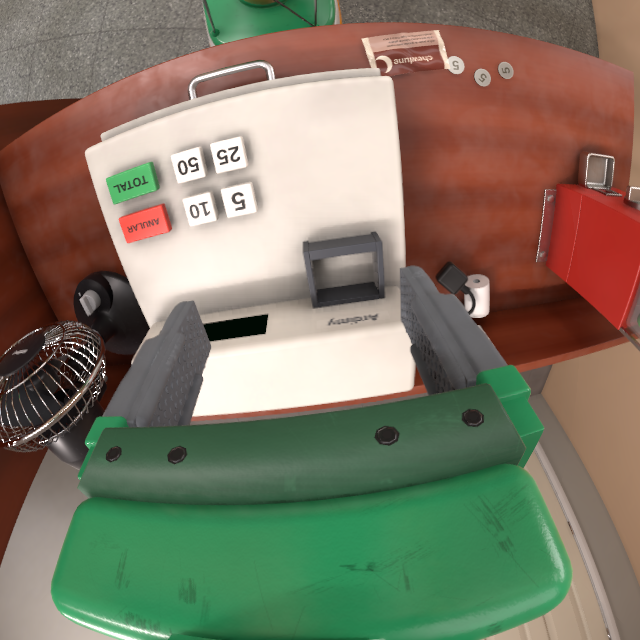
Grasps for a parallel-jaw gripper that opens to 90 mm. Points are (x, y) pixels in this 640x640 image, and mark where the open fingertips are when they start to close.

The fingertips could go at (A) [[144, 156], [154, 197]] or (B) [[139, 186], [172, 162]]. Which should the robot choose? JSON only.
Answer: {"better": "A", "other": "finger_hits_object"}

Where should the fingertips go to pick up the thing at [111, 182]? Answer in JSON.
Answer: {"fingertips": [[128, 162], [140, 202]]}

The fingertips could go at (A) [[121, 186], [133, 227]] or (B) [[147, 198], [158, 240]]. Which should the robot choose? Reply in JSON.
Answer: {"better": "B", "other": "finger_hits_object"}

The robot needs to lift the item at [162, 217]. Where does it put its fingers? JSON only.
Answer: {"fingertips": [[119, 229], [177, 214]]}

